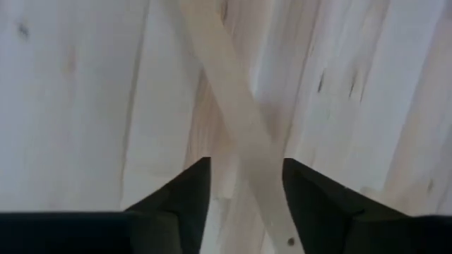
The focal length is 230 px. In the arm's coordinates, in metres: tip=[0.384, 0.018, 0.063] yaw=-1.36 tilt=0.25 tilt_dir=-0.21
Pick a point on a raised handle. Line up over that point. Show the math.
Raised handle: at (233, 113)
Where the gripper would land: (230, 139)
Error right in the picture ≈ 0.001 m
Error up in the picture ≈ 0.020 m
Picture right, in the arm's axes = (cos(yaw), sin(yaw)) = (cos(-1.36), sin(-1.36)) = (0.209, -0.978)
Picture up, in the arm's axes = (-sin(yaw), cos(yaw)) = (0.978, 0.209)
Move = error right × picture right + error up × picture up = 0.001 × (0.209, -0.978) + 0.020 × (0.978, 0.209) = (0.020, 0.003) m
New position = tip + move = (0.384, 0.018) + (0.020, 0.003) = (0.404, 0.021) m
Distance to move = √(0.020² + 0.003²) = 0.02022 m
Lined up to begin with (within 0.02 m)? 0.02022 ≥ 0.02, so no
